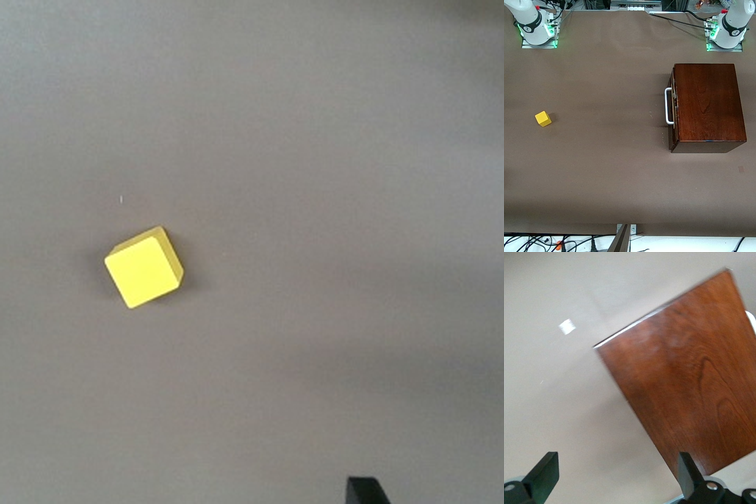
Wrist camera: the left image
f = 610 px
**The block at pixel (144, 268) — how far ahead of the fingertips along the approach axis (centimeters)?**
35.7 cm

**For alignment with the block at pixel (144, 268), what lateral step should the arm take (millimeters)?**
44 mm left

